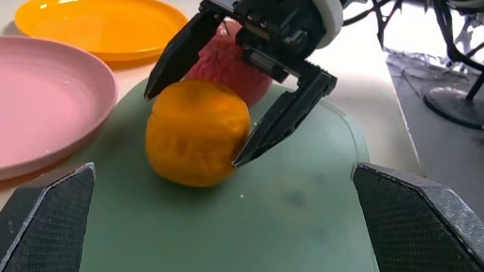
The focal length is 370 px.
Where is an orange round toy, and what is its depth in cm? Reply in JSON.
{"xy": [200, 121], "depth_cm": 21.2}
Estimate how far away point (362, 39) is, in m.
0.525
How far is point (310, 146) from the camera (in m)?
0.296
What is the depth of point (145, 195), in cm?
23.5
